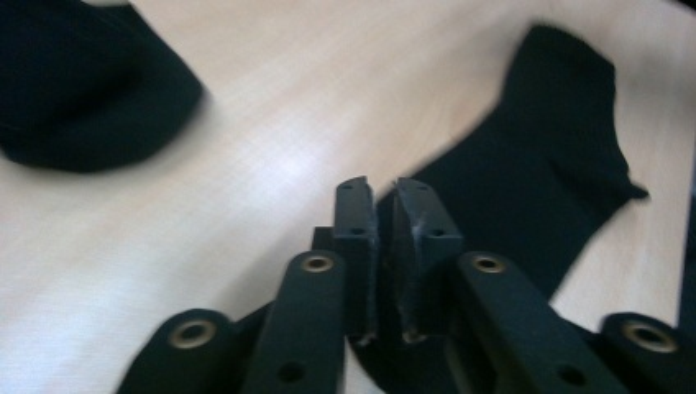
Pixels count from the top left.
**Question:** Which is closer to the camera if you compare point (127, 148) and point (352, 350)?
(a) point (352, 350)
(b) point (127, 148)
**Answer:** a

**Question:** how far point (311, 197) from point (120, 25)
(a) 204 millimeters
(b) 109 millimeters
**Answer:** b

**Question:** Taking 90 millimeters as the threshold, is point (120, 25) beyond it from the camera?
(a) Yes
(b) No
**Answer:** a

**Question:** What distance is there between point (645, 255) and point (127, 148)?
(a) 390 millimeters
(b) 642 millimeters
(c) 1056 millimeters
(d) 237 millimeters
**Answer:** d

**Question:** How far away from the viewer does point (645, 255) sit?
(a) 296 millimeters
(b) 171 millimeters
**Answer:** b

**Question:** whats closer to the camera point (289, 299) or point (258, 260)
(a) point (289, 299)
(b) point (258, 260)
**Answer:** a

